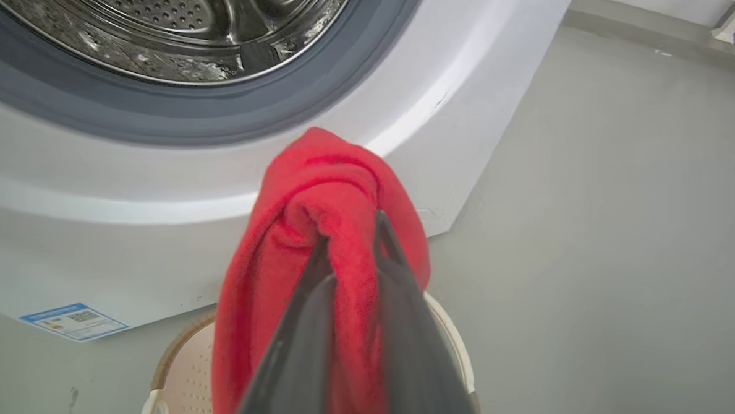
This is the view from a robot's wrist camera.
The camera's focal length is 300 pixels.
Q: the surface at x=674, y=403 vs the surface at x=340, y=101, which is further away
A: The surface at x=674, y=403 sits farther back.
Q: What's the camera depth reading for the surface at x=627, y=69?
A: I'd say 40.7 inches.
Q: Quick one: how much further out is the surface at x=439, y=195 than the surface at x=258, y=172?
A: About 5.2 inches further away.
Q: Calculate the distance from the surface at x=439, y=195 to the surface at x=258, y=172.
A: I get 10.0 inches.
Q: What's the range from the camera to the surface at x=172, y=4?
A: Roughly 18.8 inches from the viewpoint.
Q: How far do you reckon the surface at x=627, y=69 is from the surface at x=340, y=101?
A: Looks like 49.8 inches.
